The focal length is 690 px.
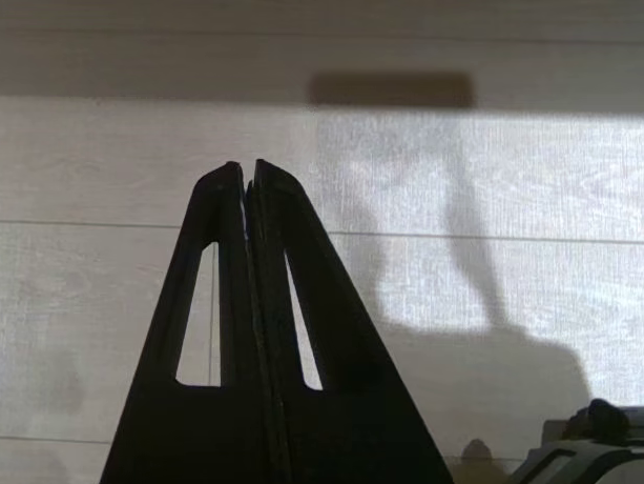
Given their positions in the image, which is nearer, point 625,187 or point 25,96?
point 25,96

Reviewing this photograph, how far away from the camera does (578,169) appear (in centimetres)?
69.1

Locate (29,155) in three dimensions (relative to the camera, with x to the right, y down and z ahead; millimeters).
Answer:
(-276, -83, 613)

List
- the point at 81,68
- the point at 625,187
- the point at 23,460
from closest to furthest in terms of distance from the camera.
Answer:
the point at 23,460
the point at 81,68
the point at 625,187

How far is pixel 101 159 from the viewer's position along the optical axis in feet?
2.044

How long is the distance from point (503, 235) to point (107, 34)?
0.420m

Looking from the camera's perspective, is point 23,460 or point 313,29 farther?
point 313,29

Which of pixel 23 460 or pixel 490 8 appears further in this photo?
pixel 490 8

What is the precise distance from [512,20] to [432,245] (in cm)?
23.6

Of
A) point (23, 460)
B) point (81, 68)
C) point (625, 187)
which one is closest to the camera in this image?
point (23, 460)

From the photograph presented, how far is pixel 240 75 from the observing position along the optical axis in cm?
65.4

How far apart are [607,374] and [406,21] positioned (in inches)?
14.58

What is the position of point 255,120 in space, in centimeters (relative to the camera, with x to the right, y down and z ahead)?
(-6.4, -11.6, 65.1)

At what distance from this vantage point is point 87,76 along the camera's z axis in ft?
2.070

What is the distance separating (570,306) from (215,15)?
426 mm

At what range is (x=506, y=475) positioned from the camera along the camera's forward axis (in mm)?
643

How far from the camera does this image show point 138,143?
2.068 feet

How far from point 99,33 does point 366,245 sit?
32.9 cm

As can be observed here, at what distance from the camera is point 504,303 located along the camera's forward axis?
664mm

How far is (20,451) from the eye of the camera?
57.9cm

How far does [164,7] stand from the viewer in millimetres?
651

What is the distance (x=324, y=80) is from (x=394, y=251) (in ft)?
0.576

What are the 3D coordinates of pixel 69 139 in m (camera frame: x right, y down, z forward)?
(-0.239, -0.098, 0.621)
